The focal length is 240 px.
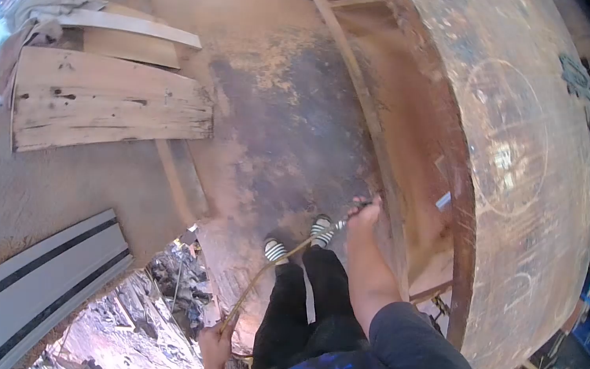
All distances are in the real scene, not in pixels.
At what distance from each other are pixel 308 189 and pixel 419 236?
74.3 centimetres

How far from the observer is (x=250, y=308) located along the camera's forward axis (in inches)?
56.67

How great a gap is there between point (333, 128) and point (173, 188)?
2.782 feet

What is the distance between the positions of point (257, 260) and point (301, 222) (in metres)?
0.355

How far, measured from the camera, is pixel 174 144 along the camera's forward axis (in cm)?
113.1

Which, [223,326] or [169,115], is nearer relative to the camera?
[223,326]

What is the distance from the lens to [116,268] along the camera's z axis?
0.541 metres

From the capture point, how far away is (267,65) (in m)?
1.182

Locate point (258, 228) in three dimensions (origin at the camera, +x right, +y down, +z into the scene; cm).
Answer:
(-19.8, 24.4, 130.6)

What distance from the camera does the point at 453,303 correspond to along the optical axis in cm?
52.3

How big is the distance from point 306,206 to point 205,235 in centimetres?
61.7

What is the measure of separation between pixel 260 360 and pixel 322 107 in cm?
113.6

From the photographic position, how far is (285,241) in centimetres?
130.7

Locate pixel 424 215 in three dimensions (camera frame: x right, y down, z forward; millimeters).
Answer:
(785, 166, 1294)

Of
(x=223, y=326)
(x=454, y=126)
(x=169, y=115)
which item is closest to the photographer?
(x=454, y=126)

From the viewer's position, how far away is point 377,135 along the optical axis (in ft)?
3.357

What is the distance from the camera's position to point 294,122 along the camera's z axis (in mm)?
1232

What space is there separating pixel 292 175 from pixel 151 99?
79.0 centimetres

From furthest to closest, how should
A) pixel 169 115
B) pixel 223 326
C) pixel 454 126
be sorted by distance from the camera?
pixel 169 115
pixel 223 326
pixel 454 126

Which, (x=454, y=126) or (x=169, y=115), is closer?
(x=454, y=126)

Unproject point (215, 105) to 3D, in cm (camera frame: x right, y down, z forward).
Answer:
(-42.2, -44.1, 121.6)

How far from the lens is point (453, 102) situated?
368 mm
